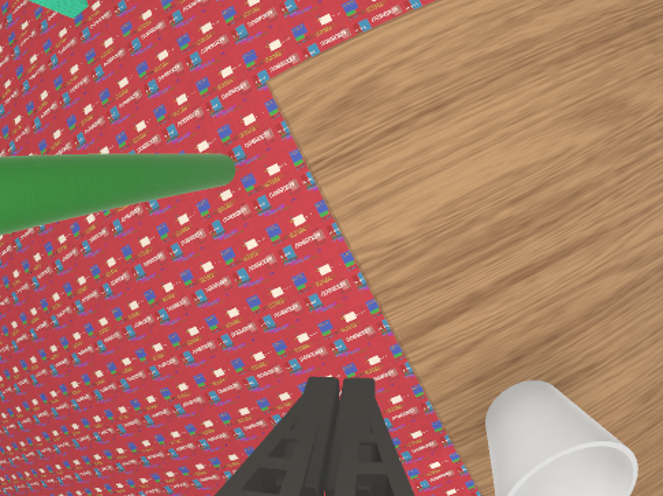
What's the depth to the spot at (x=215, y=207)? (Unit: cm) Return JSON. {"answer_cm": 119.7}
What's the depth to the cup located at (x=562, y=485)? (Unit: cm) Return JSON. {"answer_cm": 20.9}
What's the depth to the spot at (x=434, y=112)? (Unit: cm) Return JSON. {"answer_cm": 22.0}
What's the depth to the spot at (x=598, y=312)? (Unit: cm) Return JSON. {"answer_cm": 23.3}
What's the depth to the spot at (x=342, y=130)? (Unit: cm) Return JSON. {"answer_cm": 22.6}
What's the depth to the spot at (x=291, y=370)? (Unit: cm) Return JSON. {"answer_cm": 127.9}
